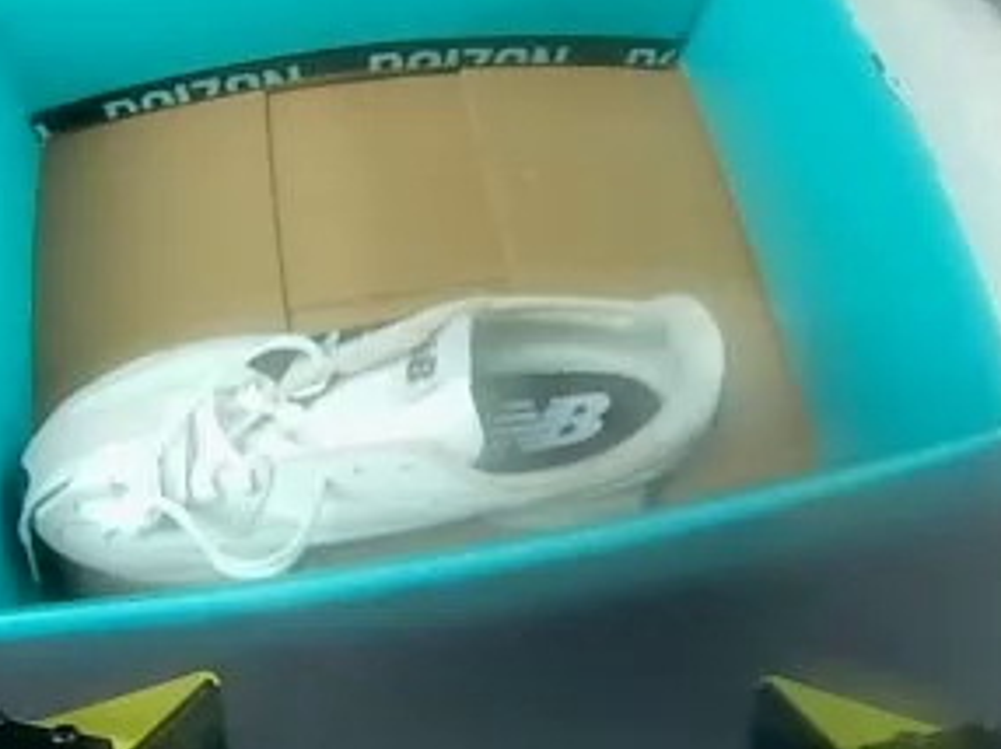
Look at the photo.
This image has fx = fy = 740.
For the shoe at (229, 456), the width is 7.0 cm.
